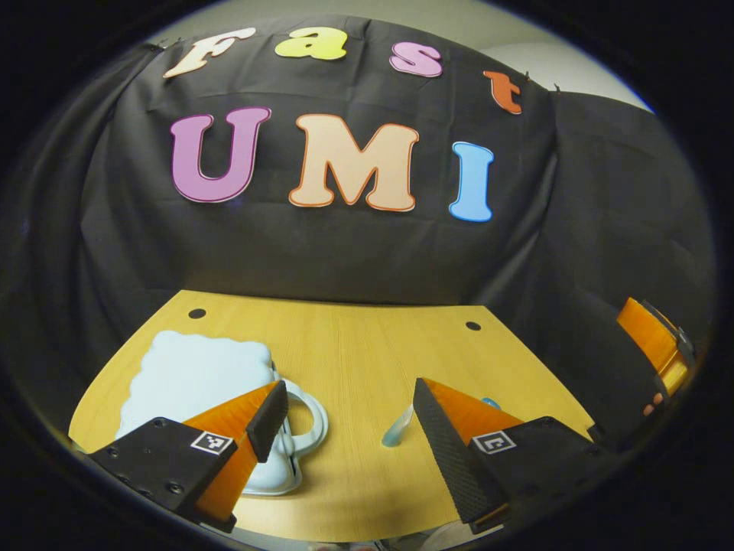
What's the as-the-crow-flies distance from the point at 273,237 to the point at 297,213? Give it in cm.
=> About 9.8 cm.
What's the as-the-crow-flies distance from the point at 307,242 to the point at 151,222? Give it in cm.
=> About 50.6 cm.
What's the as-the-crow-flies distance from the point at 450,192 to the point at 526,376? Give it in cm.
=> About 59.8 cm.
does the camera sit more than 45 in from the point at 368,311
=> No
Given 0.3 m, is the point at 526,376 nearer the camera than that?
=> No
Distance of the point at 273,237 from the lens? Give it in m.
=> It's 0.609 m away.
